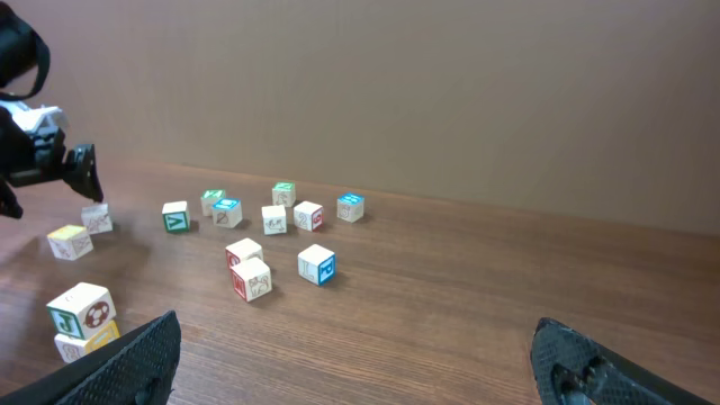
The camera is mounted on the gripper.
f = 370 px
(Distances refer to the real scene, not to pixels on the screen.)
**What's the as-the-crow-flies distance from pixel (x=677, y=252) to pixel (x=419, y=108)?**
40.9cm

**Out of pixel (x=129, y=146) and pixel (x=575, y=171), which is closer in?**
Pixel (x=575, y=171)

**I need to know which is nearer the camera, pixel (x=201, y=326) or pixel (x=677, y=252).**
Pixel (x=201, y=326)

